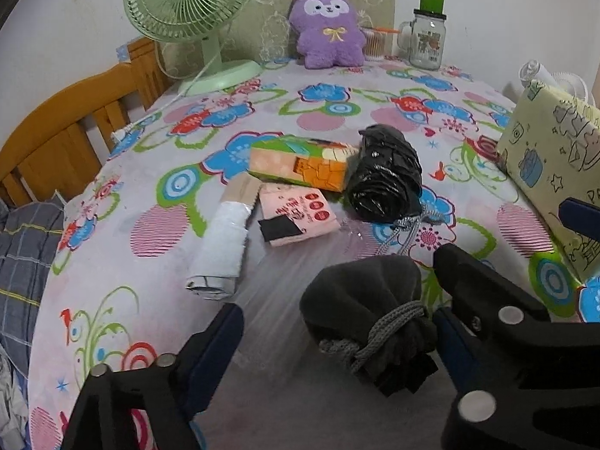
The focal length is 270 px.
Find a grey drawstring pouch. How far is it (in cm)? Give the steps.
Location: (368, 300)
Opposite edges: (312, 335), (422, 305)
Size in the image = √((422 − 312)² + (335 − 305)²) = 114 px
Real size ≈ 4.7 cm
Depth = focal length × real size / size in the image = 270 × 4.7 / 114 = 11.1 cm
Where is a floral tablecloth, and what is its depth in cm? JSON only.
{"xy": [333, 123], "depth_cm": 27.2}
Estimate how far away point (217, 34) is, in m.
0.350
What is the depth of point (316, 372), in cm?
11.5
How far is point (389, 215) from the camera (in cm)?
16.6
